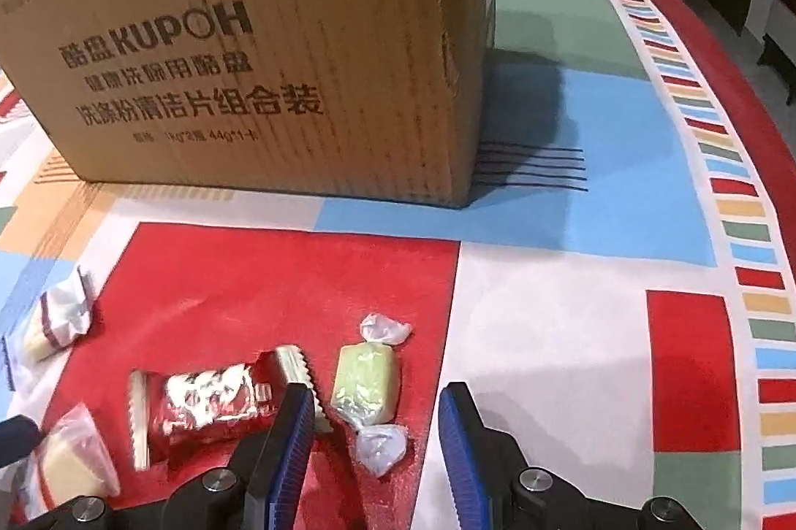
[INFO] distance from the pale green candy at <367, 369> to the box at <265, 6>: 4.5 inches
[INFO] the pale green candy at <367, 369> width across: 0.8 inches
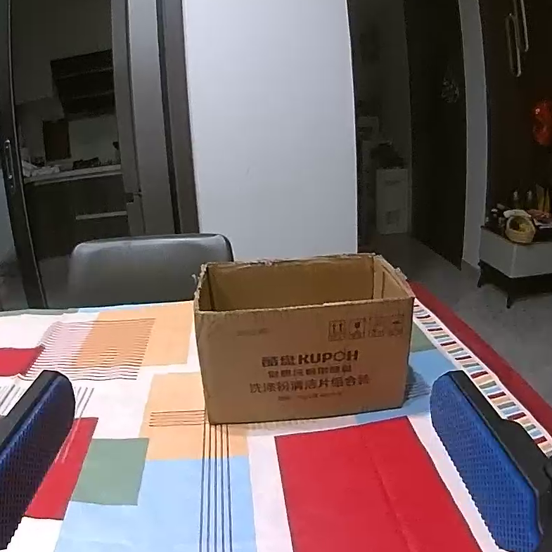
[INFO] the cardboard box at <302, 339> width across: 9.0 inches
